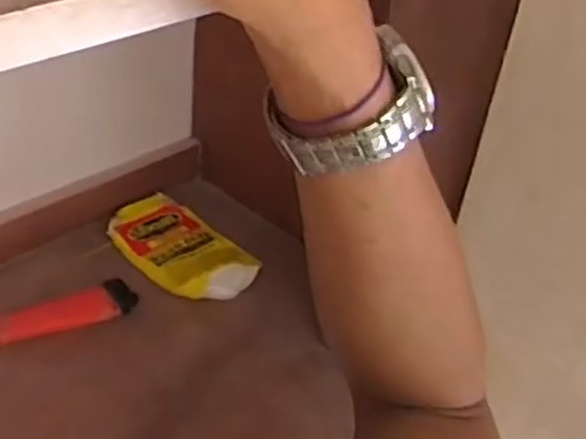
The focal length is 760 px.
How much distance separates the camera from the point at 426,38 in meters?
0.476

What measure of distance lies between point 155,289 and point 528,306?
1.146 feet

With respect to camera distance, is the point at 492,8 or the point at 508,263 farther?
the point at 508,263

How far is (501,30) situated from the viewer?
428 mm

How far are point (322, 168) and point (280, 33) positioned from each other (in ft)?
0.210

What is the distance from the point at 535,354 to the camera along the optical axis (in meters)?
0.513

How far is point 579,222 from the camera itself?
0.456 meters

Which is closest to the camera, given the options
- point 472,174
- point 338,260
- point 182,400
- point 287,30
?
point 287,30

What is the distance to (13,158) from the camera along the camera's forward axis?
73.9 cm

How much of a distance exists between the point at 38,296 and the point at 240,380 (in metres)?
0.204

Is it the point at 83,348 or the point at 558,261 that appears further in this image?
the point at 83,348

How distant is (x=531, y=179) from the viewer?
0.459m

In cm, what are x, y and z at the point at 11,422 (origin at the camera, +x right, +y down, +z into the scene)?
(-21.6, 15.6, 57.0)

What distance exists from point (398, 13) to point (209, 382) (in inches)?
13.03

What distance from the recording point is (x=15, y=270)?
27.82 inches

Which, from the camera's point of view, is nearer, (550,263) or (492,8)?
(492,8)

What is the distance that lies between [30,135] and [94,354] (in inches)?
9.57

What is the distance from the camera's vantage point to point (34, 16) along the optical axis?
0.221 m

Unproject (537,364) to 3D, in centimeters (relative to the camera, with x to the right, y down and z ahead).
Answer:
(16.3, 9.7, 51.5)

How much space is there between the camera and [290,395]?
619mm

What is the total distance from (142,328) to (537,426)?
332mm

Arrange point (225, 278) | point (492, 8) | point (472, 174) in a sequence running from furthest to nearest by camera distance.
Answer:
point (225, 278)
point (472, 174)
point (492, 8)

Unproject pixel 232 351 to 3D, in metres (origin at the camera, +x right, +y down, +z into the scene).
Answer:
(-0.052, 0.115, 0.656)
